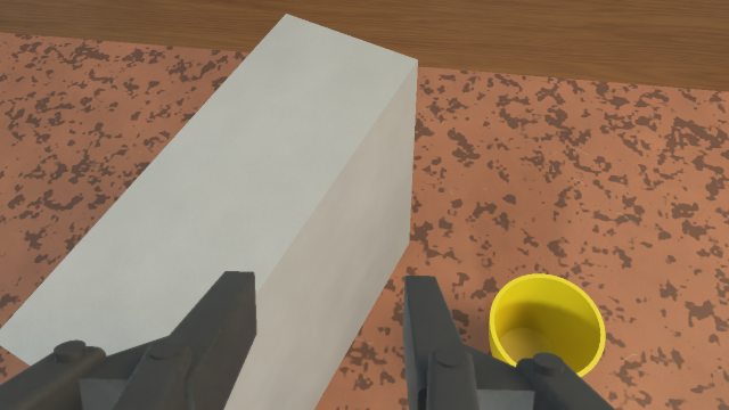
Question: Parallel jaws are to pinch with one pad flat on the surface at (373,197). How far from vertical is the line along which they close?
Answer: 90°.

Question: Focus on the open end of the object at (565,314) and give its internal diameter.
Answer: 57 mm.

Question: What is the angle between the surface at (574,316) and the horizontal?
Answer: 81°.

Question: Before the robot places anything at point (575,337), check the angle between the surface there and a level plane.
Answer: 79°.

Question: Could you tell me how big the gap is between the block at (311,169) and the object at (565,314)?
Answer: 72 mm.

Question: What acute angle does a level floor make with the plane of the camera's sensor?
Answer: 32°.

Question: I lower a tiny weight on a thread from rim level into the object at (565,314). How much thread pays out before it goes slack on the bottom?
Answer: 56 mm.

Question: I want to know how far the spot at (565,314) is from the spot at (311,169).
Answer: 196 mm.

